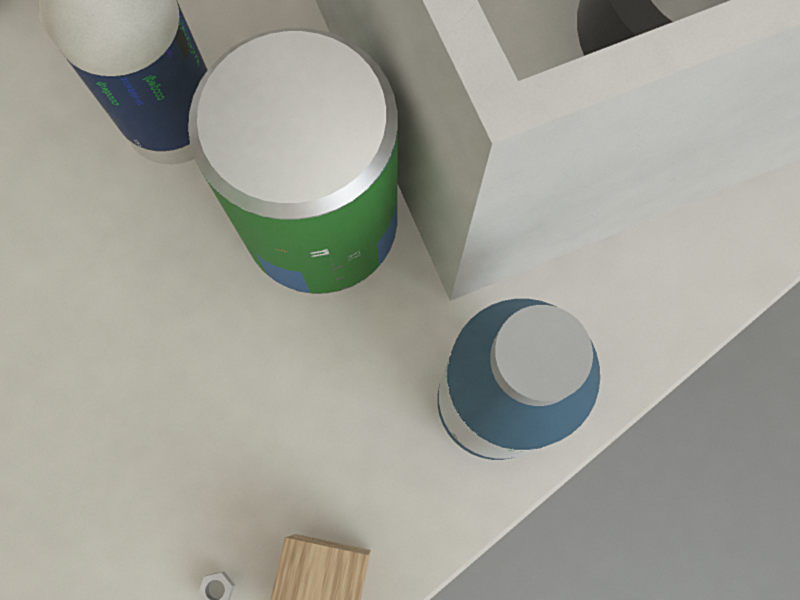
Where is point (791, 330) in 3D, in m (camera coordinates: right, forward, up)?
(0.657, 1.322, -0.051)

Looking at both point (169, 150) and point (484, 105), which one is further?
point (169, 150)

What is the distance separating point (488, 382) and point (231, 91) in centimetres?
13.5

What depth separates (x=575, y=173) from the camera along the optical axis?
26.2 cm

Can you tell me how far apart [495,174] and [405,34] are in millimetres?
59

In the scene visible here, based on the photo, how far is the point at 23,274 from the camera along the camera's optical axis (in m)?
0.374

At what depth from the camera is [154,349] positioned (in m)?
0.366

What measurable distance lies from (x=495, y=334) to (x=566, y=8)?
0.225 m

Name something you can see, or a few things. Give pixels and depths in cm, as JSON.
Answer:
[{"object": "nut", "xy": [220, 577], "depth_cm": 33.5}]

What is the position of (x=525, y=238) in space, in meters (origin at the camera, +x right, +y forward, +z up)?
(0.051, 0.317, 0.025)

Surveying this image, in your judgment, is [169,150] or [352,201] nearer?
[352,201]

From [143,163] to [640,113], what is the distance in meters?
0.252

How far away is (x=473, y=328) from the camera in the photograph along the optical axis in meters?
0.275

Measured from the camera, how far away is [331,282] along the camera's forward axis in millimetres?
352

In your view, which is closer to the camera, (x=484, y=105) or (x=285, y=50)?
(x=484, y=105)

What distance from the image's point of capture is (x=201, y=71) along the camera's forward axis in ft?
1.146

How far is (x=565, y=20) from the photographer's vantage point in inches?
15.97

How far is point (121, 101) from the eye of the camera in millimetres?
327
